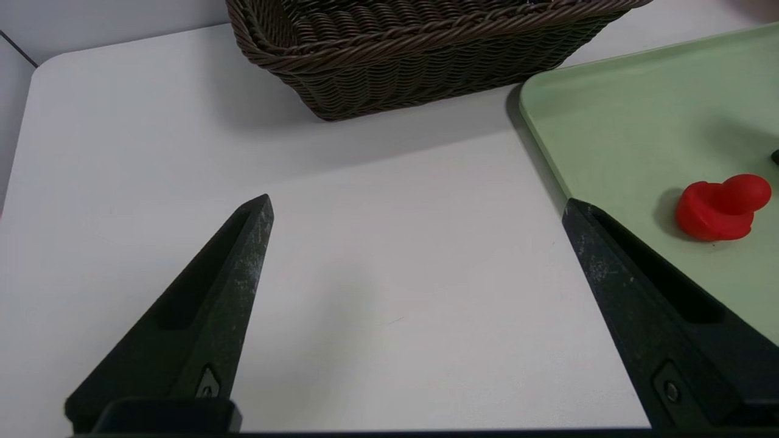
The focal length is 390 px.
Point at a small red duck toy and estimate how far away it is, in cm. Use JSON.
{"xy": [718, 207], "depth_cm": 26.3}
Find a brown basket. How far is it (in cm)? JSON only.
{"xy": [369, 55], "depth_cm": 23.8}
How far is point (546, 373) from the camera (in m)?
0.242
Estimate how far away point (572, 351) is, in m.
0.248
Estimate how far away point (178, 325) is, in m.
0.074
